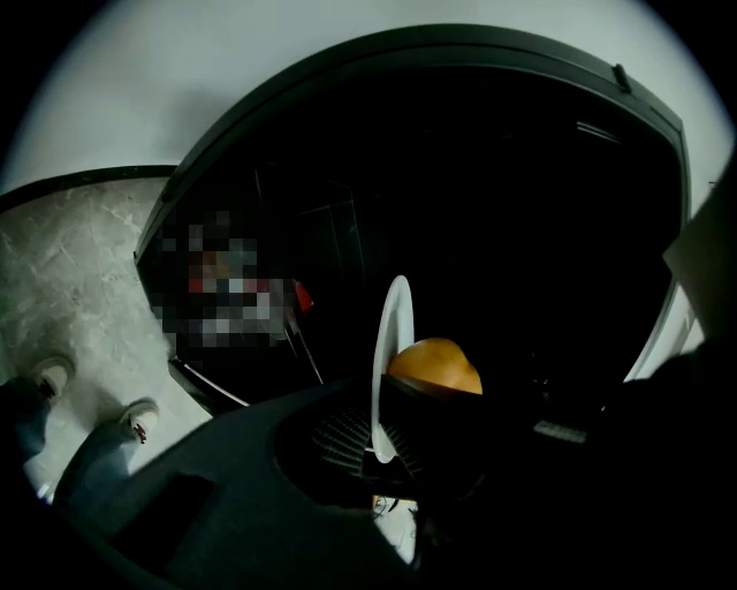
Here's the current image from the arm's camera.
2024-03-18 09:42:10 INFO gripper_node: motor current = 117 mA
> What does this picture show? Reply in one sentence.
A dim wide-angle view shows a white disc-like object on its edge beside a rounded orange item, in front of a large dark area, with a person's shoes on a pale floor to the left.
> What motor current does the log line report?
117 mA
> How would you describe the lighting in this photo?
Dim, with deep shadows
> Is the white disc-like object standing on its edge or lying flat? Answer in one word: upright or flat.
Upright
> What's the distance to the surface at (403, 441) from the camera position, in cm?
8
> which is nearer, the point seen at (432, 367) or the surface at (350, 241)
point seen at (432, 367)
